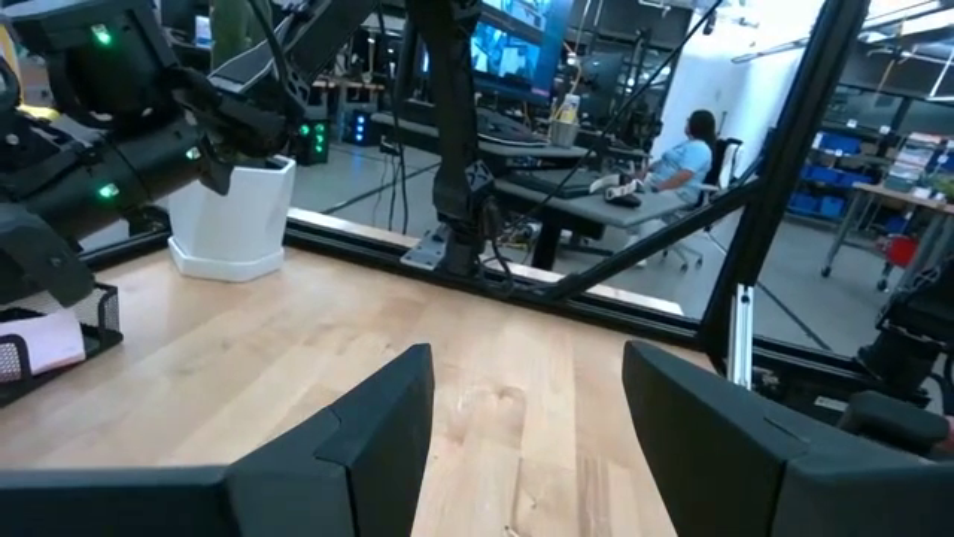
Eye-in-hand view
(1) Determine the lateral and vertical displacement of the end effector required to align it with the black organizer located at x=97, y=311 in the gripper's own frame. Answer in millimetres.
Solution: 331mm to the left, 110mm down
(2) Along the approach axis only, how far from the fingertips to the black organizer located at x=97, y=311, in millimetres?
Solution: 266mm
